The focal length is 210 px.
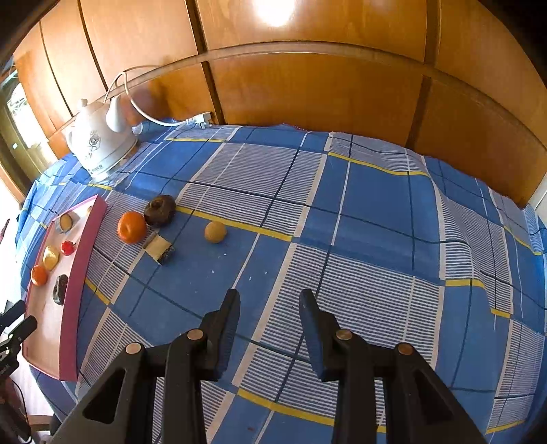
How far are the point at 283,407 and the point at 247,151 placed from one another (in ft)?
1.091

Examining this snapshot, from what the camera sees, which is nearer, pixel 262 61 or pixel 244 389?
pixel 244 389

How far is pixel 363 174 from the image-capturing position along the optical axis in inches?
10.23

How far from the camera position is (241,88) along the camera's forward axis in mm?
324

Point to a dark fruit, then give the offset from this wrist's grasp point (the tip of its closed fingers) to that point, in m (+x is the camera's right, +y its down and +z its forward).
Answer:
[160, 210], offset (-0.137, -0.071, 0.107)

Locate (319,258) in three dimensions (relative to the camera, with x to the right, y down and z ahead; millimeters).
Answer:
(50, 20, 202)

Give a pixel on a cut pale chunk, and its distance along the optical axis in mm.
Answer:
(159, 249), 202 mm

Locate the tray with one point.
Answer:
(82, 270)

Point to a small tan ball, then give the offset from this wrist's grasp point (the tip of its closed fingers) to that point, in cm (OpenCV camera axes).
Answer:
(215, 231), offset (-5.7, -4.4, 8.8)

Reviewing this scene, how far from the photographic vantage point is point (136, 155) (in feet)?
1.239

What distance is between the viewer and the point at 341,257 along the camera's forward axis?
20.0 cm

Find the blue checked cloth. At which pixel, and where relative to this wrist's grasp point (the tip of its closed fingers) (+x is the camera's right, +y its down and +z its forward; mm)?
(359, 222), offset (100, -54, 90)

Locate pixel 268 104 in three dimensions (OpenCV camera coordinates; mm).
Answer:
(-1, -251, 337)

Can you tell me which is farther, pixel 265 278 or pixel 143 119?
pixel 143 119

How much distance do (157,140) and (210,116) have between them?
138 millimetres

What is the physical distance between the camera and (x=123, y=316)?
0.184 meters

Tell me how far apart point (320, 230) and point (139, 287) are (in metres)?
0.213

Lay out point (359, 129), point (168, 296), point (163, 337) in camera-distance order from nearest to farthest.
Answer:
point (163, 337)
point (168, 296)
point (359, 129)

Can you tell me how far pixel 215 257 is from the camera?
0.218m

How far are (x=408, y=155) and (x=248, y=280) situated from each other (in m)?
0.305

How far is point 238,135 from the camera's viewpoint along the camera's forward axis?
0.344m

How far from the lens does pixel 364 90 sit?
0.823 ft
